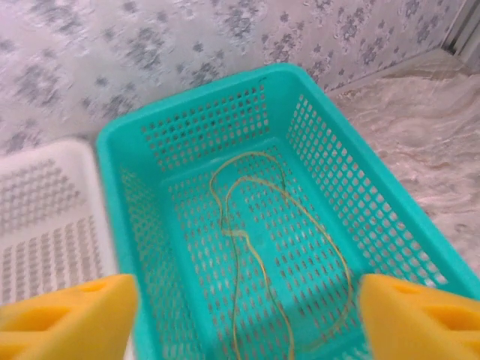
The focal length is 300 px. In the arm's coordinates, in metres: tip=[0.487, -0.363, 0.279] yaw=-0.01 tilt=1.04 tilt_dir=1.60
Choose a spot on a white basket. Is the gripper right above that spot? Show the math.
White basket: at (55, 240)
Going straight down, the gripper lands at: (264, 349)
Gap right in the image ~ -0.266 m
Gap up in the image ~ 0.122 m
Image right, in the arm's axes = (cos(yaw), sin(yaw)) = (cos(-0.01), sin(-0.01)) = (1.000, -0.010)
Image up, in the arm's axes = (-sin(yaw), cos(yaw)) = (0.010, 1.000)
Move = gap right * image right + gap up * image up = -0.266 * (1.000, -0.010) + 0.122 * (0.010, 1.000) = (-0.265, 0.125) m
Goal = tip + move = (0.487, -0.363) + (-0.265, 0.125) = (0.222, -0.238) m
Distance to move = sqrt((-0.265)**2 + 0.125**2) = 0.293 m
Lined up (within 0.02 m)? 0.293 >= 0.02, so no
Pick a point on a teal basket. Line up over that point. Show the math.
Teal basket: at (160, 153)
Going straight down, the gripper lands at: (264, 349)
Gap right in the image ~ -0.128 m
Gap up in the image ~ 0.223 m
Image right, in the arm's axes = (cos(yaw), sin(yaw)) = (cos(-0.01), sin(-0.01)) = (1.000, -0.010)
Image up, in the arm's axes = (-sin(yaw), cos(yaw)) = (0.010, 1.000)
Move = gap right * image right + gap up * image up = -0.128 * (1.000, -0.010) + 0.223 * (0.010, 1.000) = (-0.126, 0.224) m
Goal = tip + move = (0.487, -0.363) + (-0.126, 0.224) = (0.361, -0.139) m
Distance to move = sqrt((-0.126)**2 + 0.224**2) = 0.257 m
Already lined up (within 0.02 m)? 0.257 >= 0.02, so no
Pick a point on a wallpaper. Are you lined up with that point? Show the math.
Wallpaper: at (84, 61)
Going straight down, the gripper lands at: (264, 349)
Gap right in the image ~ -0.173 m
Gap up in the image ~ 0.245 m
Image right, in the arm's axes = (cos(yaw), sin(yaw)) = (cos(-0.01), sin(-0.01)) = (1.000, -0.010)
Image up, in the arm's axes = (-sin(yaw), cos(yaw)) = (0.010, 1.000)
Move = gap right * image right + gap up * image up = -0.173 * (1.000, -0.010) + 0.245 * (0.010, 1.000) = (-0.171, 0.247) m
Goal = tip + move = (0.487, -0.363) + (-0.171, 0.247) = (0.316, -0.116) m
Distance to move = sqrt((-0.171)**2 + 0.247**2) = 0.300 m
Lined up (within 0.02 m)? 0.300 >= 0.02, so no
